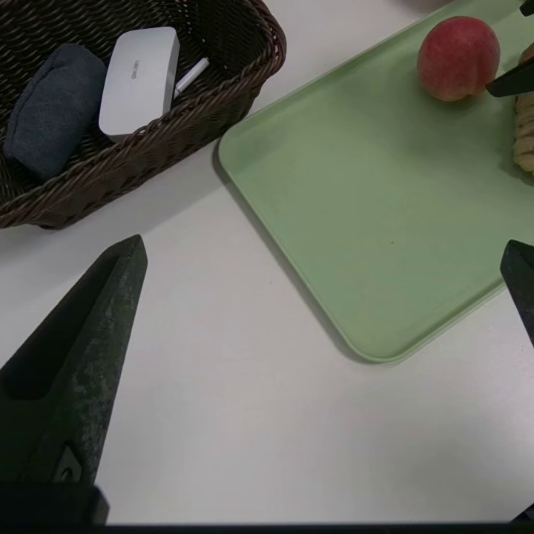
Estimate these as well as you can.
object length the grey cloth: 122 mm
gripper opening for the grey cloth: 64 mm
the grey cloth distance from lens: 421 mm
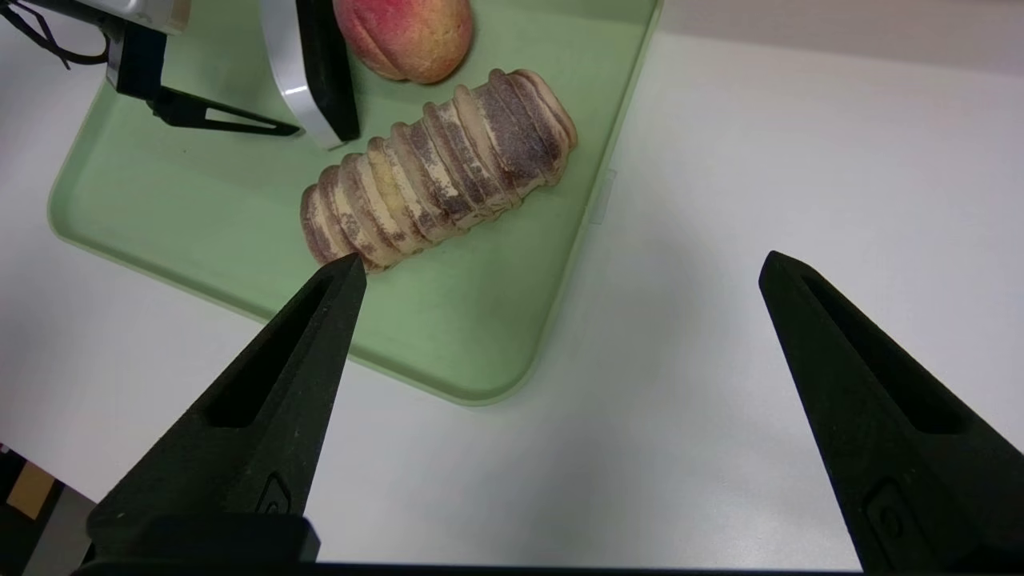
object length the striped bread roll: 148 mm
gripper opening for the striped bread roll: 63 mm
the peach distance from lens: 263 mm
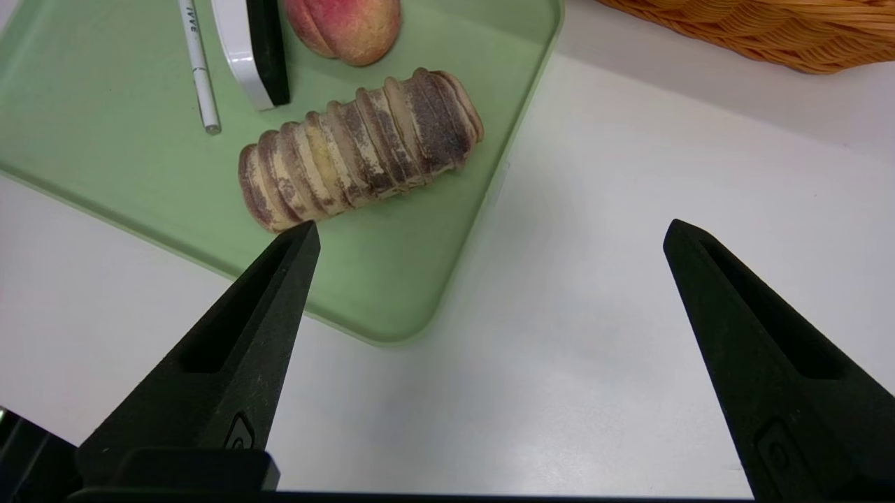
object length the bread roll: 147 mm
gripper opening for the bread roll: 60 mm
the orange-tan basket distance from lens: 241 mm
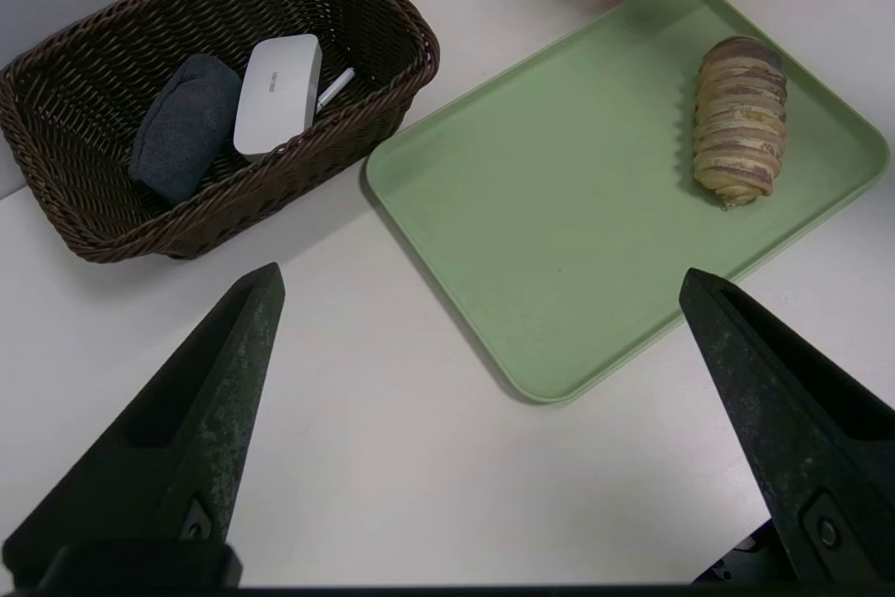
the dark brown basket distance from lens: 428 mm
